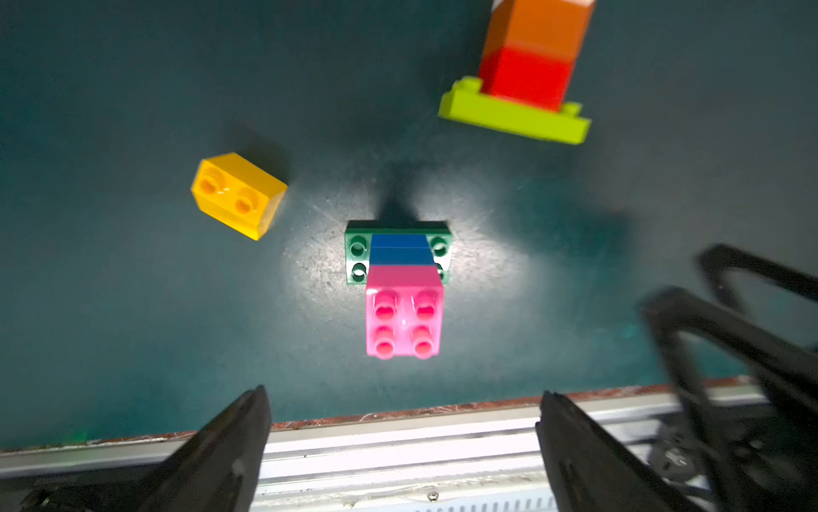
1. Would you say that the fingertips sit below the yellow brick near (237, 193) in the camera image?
yes
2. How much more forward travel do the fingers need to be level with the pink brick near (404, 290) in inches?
~1.5 inches
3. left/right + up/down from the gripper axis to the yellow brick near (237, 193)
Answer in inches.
3.2 inches to the left and 1.9 inches up
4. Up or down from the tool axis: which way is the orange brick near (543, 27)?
up
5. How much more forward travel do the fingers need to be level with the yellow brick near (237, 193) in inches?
~2.8 inches
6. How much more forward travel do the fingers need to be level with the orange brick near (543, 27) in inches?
~3.2 inches
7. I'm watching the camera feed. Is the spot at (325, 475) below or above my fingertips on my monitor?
below
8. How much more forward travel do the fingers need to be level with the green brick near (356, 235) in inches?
~3.5 inches
